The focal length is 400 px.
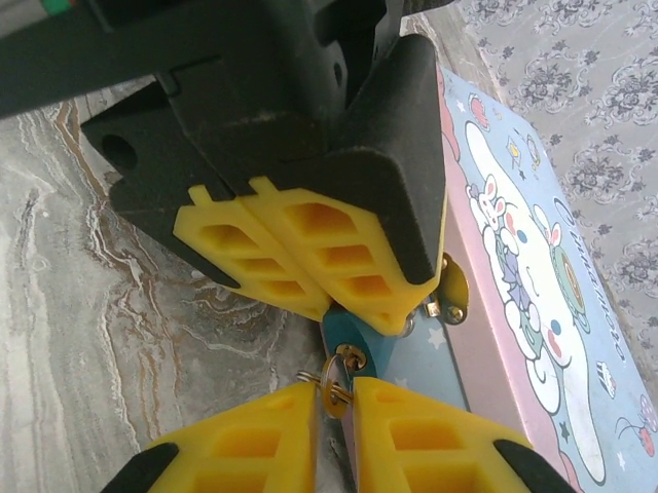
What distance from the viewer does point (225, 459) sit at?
60 mm

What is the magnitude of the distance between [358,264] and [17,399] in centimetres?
10.2

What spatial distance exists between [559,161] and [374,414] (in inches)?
17.43

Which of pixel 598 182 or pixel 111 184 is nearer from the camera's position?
pixel 111 184

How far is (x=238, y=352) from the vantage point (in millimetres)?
149

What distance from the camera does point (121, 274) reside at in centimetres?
13.4

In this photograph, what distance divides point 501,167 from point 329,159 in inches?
5.32

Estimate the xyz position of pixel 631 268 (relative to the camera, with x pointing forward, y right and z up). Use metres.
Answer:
(0.412, 0.311, -0.023)

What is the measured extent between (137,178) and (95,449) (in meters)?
0.092

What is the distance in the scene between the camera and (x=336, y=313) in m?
0.094

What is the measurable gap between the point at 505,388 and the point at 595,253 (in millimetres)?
397

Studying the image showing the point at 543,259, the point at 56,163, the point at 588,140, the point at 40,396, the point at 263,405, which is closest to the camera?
the point at 263,405

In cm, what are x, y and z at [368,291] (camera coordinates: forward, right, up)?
(8.3, 0.8, -0.9)

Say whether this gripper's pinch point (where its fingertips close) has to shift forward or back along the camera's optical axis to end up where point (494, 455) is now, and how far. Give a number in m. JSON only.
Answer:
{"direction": "back", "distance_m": 0.034}

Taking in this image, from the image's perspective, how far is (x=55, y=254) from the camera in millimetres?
124

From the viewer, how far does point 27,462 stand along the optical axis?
4.07 inches

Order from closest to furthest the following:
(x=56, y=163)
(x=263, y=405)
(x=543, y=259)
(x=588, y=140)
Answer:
(x=263, y=405), (x=56, y=163), (x=543, y=259), (x=588, y=140)

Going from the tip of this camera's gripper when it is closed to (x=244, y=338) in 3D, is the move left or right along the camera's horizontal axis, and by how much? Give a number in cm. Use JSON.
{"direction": "left", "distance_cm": 3.4}

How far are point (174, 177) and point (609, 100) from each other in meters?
0.457

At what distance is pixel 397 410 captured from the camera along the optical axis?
7.5 cm

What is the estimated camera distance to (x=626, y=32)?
0.365 meters

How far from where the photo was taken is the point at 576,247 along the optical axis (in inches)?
7.44

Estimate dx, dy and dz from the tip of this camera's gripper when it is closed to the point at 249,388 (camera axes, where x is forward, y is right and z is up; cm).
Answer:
(5.4, -3.1, -1.7)

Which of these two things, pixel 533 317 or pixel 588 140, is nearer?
pixel 533 317

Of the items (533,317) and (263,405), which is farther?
(533,317)

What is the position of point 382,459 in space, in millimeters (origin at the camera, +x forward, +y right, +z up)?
(59, 8, -32)

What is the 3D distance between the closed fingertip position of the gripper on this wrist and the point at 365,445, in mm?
29
